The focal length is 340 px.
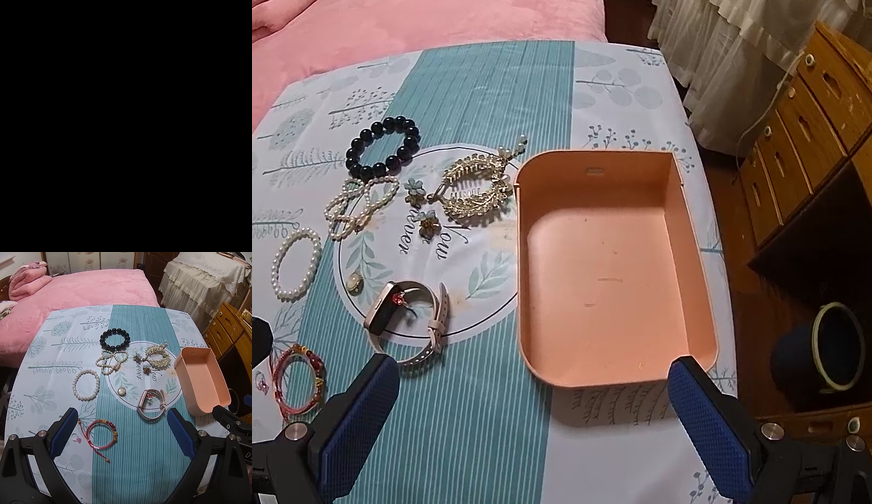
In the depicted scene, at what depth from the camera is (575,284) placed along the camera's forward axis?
0.891ft

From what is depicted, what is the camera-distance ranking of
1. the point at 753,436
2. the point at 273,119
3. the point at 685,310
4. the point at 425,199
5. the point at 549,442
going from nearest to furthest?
the point at 753,436 < the point at 549,442 < the point at 685,310 < the point at 425,199 < the point at 273,119

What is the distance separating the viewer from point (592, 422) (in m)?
0.22

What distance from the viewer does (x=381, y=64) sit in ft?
1.45

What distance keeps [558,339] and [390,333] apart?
0.14 m

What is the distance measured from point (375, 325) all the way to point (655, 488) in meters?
0.25

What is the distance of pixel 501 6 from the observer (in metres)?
0.80

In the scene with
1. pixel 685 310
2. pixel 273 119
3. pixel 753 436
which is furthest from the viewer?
pixel 273 119

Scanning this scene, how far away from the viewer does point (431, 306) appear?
0.26 m

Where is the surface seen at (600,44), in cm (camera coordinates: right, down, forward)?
(6.6, -32.1, 45.3)

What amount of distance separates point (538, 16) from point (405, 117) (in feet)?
2.07

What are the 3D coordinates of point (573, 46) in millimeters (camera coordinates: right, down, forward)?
(23, -312, 447)

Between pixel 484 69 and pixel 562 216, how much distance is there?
27.2cm

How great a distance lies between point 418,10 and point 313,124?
775 mm

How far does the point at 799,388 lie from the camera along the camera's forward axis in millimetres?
808

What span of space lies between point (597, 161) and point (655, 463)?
0.25 m

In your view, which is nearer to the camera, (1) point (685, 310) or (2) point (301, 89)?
(1) point (685, 310)

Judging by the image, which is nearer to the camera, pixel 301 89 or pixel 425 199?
pixel 425 199

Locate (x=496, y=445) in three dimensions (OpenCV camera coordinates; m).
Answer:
(-0.045, 0.140, 0.214)

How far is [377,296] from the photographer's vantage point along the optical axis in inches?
10.31

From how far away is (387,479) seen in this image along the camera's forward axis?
0.19m

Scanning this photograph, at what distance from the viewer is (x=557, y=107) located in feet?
1.23
